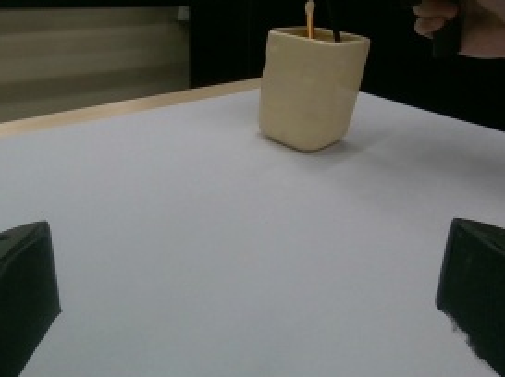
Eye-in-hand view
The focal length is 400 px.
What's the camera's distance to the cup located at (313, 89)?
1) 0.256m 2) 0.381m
2)

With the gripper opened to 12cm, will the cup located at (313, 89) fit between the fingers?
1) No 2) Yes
2)

